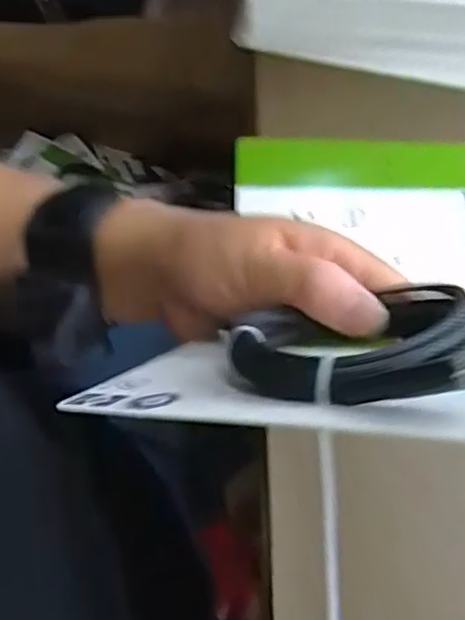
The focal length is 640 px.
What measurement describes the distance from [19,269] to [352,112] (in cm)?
21.7

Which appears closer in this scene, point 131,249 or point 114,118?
point 131,249

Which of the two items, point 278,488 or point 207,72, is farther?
point 207,72

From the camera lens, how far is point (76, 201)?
0.943ft

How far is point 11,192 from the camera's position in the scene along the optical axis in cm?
30.7

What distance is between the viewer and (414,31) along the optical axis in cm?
35.3

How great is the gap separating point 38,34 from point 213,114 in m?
0.227

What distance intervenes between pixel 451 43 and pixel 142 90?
20.50 inches

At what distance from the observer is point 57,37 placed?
75.1 cm

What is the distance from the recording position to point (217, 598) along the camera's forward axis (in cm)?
41.3

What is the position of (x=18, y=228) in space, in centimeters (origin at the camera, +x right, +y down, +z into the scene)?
(-9.6, -3.7, 29.7)

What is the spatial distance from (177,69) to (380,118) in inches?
17.77

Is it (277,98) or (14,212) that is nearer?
(14,212)

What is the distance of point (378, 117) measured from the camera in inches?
15.07

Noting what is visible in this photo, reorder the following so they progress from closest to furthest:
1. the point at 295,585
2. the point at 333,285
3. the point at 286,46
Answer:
the point at 333,285
the point at 295,585
the point at 286,46

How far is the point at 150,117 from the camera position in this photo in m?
0.844

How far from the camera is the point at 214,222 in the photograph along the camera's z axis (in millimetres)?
262

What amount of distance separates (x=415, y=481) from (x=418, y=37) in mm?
247

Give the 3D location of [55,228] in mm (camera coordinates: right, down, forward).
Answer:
(-77, -36, 287)

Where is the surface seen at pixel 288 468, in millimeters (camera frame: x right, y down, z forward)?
(28, 76, 320)

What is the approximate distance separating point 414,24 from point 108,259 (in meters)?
0.220

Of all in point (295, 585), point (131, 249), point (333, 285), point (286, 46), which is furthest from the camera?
point (286, 46)

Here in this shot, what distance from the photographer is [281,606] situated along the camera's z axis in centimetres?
31.6
